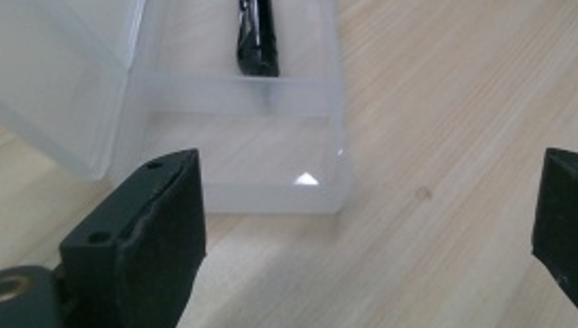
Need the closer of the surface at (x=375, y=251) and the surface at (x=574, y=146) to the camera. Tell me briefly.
The surface at (x=375, y=251) is nearer.
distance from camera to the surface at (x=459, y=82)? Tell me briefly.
Approximately 19.4 centimeters.
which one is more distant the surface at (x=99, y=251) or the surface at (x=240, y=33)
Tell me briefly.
The surface at (x=240, y=33) is the farther one.
